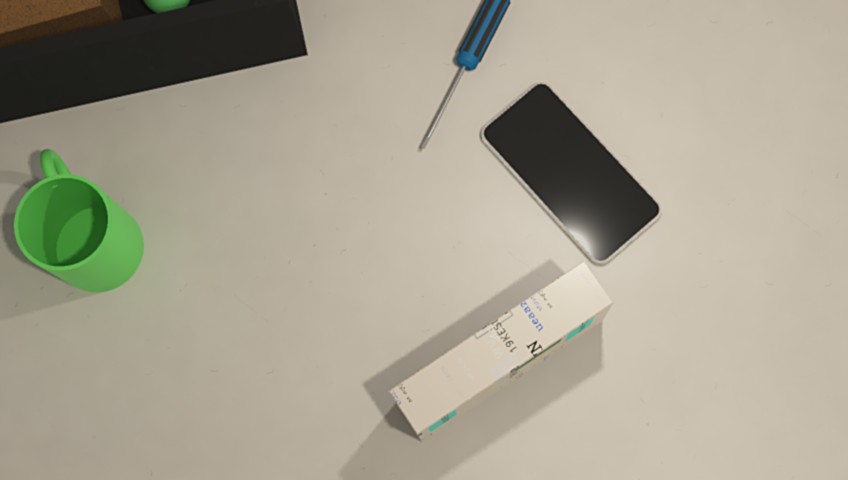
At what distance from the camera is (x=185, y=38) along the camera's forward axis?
1024 mm

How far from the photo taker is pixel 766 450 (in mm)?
1028

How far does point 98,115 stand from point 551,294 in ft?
1.392

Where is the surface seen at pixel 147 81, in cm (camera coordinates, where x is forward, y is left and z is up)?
(109.2, 23.2, 13.3)

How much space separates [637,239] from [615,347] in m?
0.091

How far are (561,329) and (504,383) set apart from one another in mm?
81

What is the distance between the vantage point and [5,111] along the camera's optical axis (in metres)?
1.088

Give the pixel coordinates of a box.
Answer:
(502,351)

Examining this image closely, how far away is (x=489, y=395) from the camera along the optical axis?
103.1 centimetres

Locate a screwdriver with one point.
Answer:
[475,46]

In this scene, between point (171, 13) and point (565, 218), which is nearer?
point (171, 13)

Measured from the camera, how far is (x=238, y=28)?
3.370ft

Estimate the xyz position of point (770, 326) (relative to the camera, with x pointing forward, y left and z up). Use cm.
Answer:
(104.8, -27.9, -7.0)

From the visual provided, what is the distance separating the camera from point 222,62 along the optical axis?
1.088m

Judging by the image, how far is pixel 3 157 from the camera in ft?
3.625

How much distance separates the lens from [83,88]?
3.533ft

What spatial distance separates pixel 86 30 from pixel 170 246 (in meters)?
0.192
